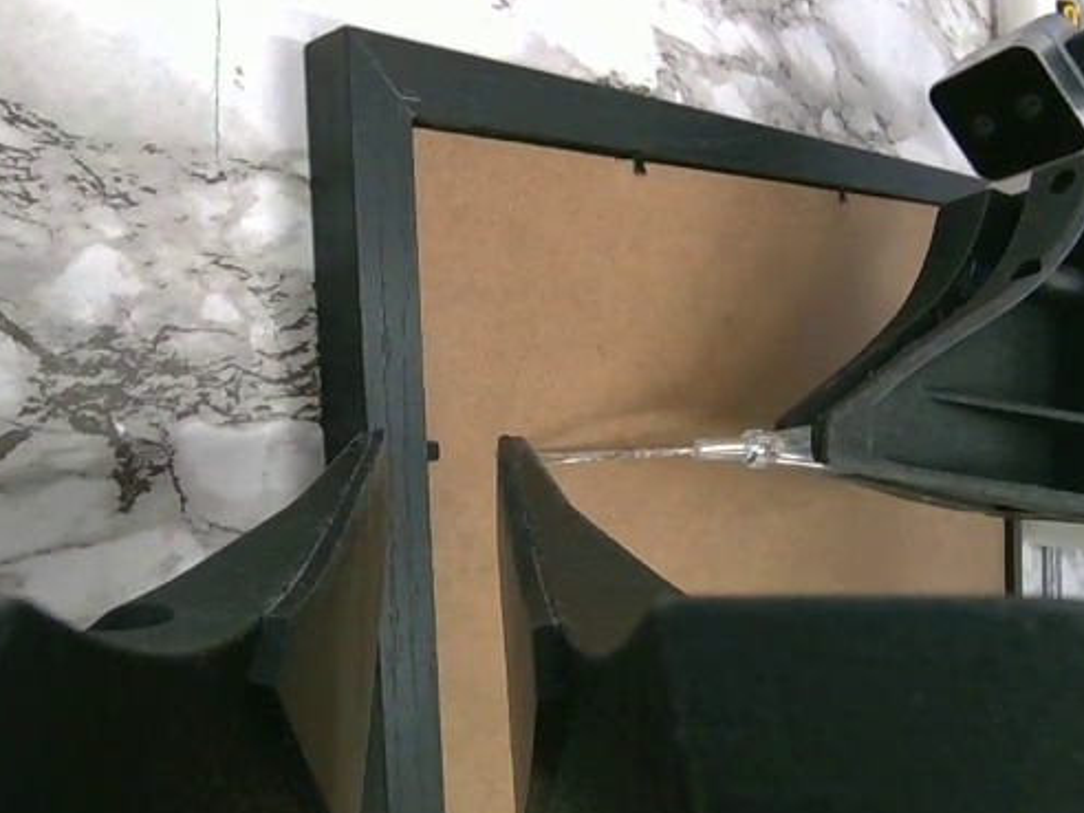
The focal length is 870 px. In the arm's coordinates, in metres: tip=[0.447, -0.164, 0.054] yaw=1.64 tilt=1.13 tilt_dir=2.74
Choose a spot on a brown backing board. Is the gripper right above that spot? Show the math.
Brown backing board: pixel (609, 302)
Going straight down, the gripper lands at: (321, 446)
Gap right in the image ~ 0.080 m
Gap up in the image ~ 0.035 m
Image right, in the arm's axes = (cos(yaw), sin(yaw)) = (cos(1.64), sin(1.64)) = (-0.069, 0.998)
Image up, in the arm's axes = (-sin(yaw), cos(yaw)) = (-0.998, -0.069)
Move = gap right * image right + gap up * image up = 0.080 * (-0.069, 0.998) + 0.035 * (-0.998, -0.069) = (-0.040, 0.077) m
Target = tip + move = (0.447, -0.164) + (-0.040, 0.077) = (0.407, -0.087) m
Length of the move = sqrt((-0.040)**2 + 0.077**2) = 0.087 m
Lined up (within 0.02 m)? 0.087 >= 0.02, so no
